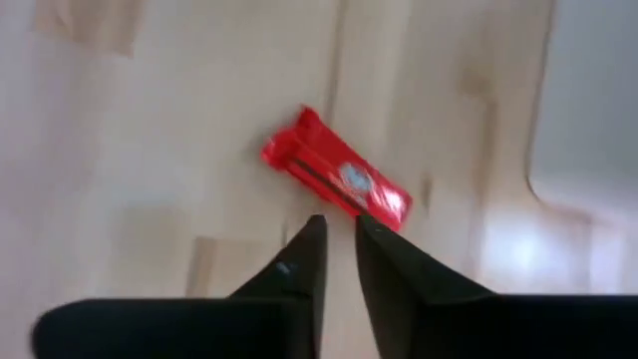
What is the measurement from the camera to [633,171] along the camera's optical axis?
0.154 meters

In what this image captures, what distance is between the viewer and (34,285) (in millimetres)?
142

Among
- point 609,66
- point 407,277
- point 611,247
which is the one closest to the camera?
point 407,277

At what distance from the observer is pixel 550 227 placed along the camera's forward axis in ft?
0.754

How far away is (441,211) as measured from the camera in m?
0.203

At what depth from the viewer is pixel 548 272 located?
22.9 centimetres

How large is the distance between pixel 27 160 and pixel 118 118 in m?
0.041

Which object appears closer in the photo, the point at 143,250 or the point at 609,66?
the point at 143,250

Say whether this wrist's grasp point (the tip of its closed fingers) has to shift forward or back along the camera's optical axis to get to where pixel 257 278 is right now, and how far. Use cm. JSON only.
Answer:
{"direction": "back", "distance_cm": 4.5}

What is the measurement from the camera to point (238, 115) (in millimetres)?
168

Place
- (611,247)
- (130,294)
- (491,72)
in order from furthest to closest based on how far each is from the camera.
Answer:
(611,247)
(491,72)
(130,294)

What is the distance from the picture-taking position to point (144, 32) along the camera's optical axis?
0.156 meters

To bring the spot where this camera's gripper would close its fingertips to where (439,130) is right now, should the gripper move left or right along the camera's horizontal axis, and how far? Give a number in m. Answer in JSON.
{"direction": "right", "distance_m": 0.066}

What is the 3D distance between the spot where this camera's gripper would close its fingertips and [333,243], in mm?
76

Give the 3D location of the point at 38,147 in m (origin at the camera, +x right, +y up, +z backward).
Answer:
(-0.123, 0.013, -0.143)

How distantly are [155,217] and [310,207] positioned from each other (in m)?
0.078

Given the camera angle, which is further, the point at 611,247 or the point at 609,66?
the point at 611,247

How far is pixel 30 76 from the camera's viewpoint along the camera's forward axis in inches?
5.60

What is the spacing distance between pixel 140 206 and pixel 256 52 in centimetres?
9.7

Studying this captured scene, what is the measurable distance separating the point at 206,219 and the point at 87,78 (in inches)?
3.36

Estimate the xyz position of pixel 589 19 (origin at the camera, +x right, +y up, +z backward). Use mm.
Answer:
(168, 97, -198)

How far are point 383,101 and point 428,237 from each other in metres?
0.088

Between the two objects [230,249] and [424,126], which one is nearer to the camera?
[230,249]

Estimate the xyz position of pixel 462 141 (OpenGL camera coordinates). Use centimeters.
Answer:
(9.4, 2.3, -20.9)

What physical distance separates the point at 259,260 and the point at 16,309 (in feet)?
0.346

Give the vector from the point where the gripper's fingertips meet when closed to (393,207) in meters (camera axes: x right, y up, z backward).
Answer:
(0.031, 0.002, -0.068)

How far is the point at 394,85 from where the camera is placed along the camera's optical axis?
0.639ft
